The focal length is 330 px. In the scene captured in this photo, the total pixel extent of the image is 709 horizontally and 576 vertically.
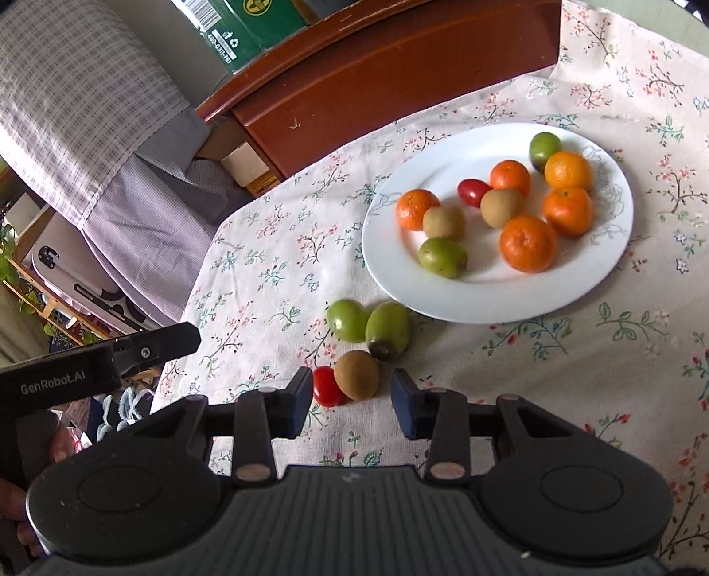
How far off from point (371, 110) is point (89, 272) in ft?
2.442

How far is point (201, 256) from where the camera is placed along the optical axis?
0.605m

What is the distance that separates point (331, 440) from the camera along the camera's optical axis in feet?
0.596

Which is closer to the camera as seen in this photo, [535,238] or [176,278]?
[535,238]

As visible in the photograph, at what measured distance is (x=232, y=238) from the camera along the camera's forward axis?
42.9 cm

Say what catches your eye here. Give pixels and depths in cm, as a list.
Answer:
- brown kiwi (356, 375): 17.3 cm
- red cherry tomato (325, 388): 18.7 cm
- white plate (443, 301): 18.6 cm

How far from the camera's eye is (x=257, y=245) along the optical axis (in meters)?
0.381

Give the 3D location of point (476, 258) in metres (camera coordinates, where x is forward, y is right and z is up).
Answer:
(0.198, 0.079, 0.025)

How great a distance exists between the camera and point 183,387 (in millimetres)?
292

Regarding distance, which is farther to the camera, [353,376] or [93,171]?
[93,171]

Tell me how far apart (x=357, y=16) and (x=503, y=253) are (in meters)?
0.279

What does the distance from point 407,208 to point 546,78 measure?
0.833 ft

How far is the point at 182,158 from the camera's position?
20.34 inches

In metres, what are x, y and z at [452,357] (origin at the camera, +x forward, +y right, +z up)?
(0.175, 0.056, -0.032)

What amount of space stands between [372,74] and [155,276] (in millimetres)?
560

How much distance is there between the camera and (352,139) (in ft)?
1.251

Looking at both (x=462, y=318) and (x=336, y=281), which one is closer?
(x=462, y=318)

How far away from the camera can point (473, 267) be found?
7.68 inches
